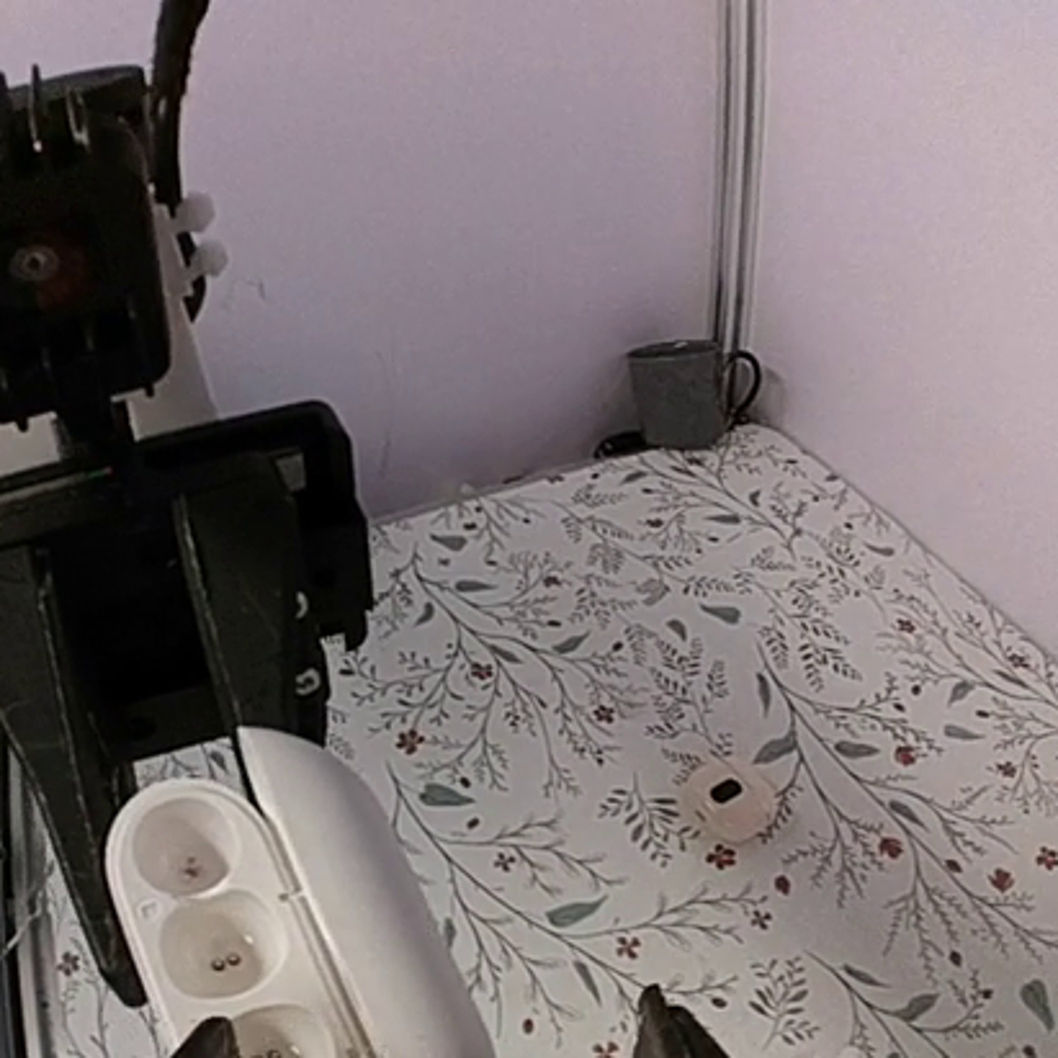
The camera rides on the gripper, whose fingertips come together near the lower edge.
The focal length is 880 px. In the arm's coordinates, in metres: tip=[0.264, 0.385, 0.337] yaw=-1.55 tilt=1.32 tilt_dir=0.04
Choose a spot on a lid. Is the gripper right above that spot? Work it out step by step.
Lid: pixel (413, 1010)
Going straight down, the gripper lands at: (442, 1053)
Error right in the picture ~ -0.003 m
Error up in the picture ~ 0.004 m
Picture right, in the arm's axes = (cos(yaw), sin(yaw)) = (cos(-1.55), sin(-1.55)) = (0.021, -1.000)
Picture up, in the arm's axes = (-sin(yaw), cos(yaw)) = (1.000, 0.021)
Move = error right * picture right + error up * picture up = -0.003 * (0.021, -1.000) + 0.004 * (1.000, 0.021) = (0.004, 0.003) m
New position = tip + move = (0.264, 0.385) + (0.004, 0.003) = (0.268, 0.388) m
Length of the move = sqrt(0.004**2 + 0.003**2) = 0.005 m
Lined up (within 0.02 m)? 0.005 < 0.02, so yes
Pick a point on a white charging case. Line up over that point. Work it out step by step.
White charging case: pixel (276, 917)
Going straight down, the gripper lands at: (442, 1053)
Error right in the picture ~ -0.021 m
Error up in the picture ~ 0.018 m
Picture right, in the arm's axes = (cos(yaw), sin(yaw)) = (cos(-1.55), sin(-1.55)) = (0.021, -1.000)
Picture up, in the arm's axes = (-sin(yaw), cos(yaw)) = (1.000, 0.021)
Move = error right * picture right + error up * picture up = -0.021 * (0.021, -1.000) + 0.018 * (1.000, 0.021) = (0.018, 0.021) m
New position = tip + move = (0.264, 0.385) + (0.018, 0.021) = (0.282, 0.406) m
Length of the move = sqrt(0.018**2 + 0.021**2) = 0.028 m
Already lined up (within 0.02 m)? 0.028 >= 0.02, so no
